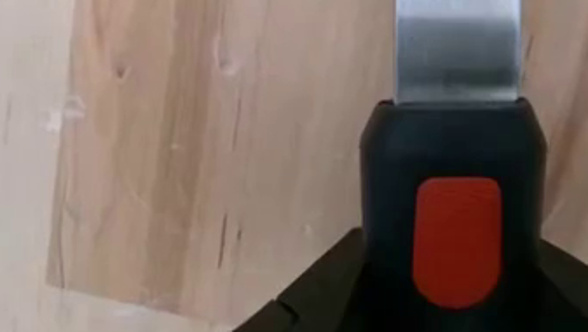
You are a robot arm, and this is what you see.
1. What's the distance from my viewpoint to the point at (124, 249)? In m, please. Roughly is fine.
0.12 meters.
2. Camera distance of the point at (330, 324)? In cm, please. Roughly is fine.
7 centimeters.
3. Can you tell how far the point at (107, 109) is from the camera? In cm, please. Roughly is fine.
11 centimeters.
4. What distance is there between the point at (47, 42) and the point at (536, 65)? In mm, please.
90 millimeters.
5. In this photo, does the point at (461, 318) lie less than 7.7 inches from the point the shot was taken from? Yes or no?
Yes.
